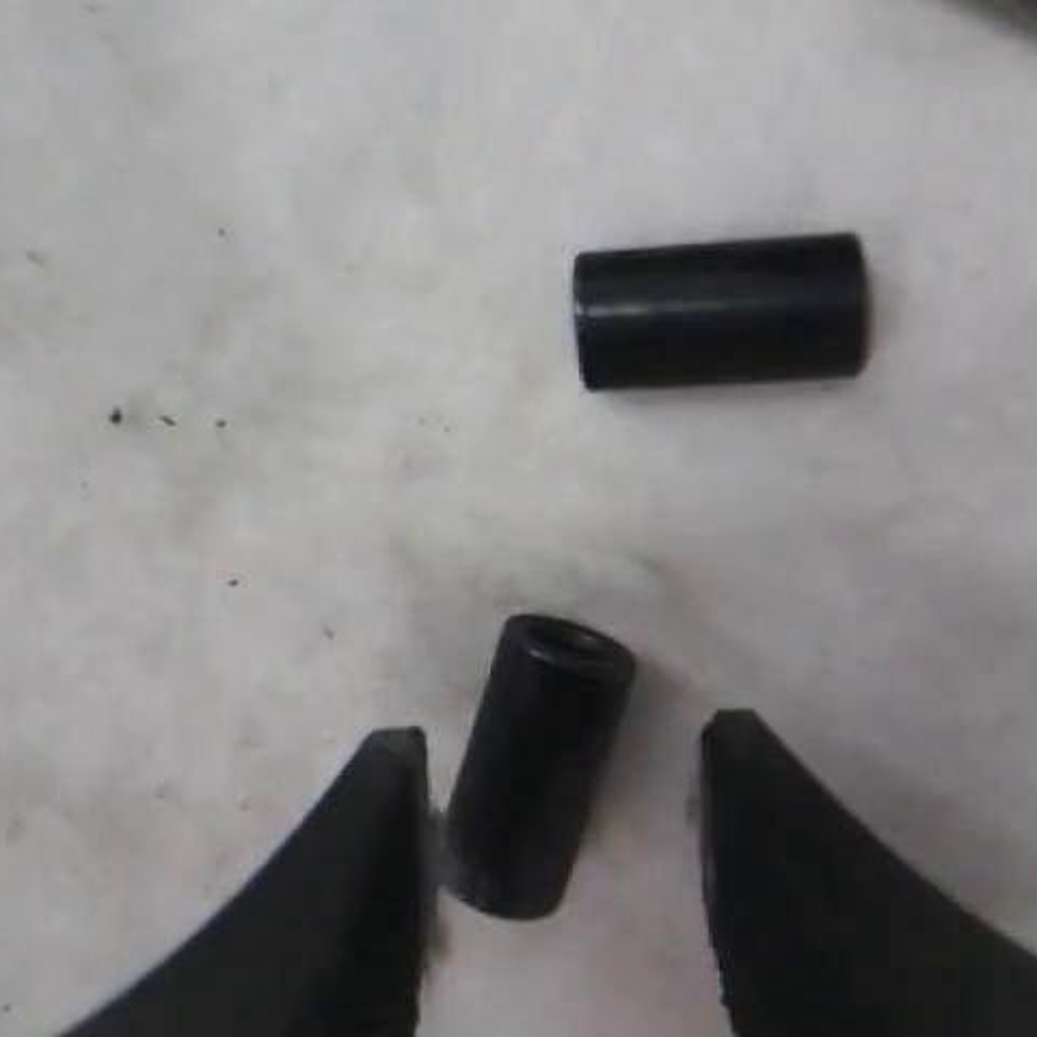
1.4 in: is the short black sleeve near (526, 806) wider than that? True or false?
false
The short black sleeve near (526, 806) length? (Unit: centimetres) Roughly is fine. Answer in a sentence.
Tip to tip, the short black sleeve near (526, 806) measures about 4 cm.
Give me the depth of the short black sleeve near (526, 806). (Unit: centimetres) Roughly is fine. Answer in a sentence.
The short black sleeve near (526, 806) is at a depth of 13 cm.
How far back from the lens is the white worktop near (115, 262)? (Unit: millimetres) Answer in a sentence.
The camera is separated from the white worktop near (115, 262) by 135 mm.
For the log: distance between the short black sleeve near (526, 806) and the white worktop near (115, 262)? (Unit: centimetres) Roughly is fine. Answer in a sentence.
The distance of the short black sleeve near (526, 806) from the white worktop near (115, 262) is about 8 cm.
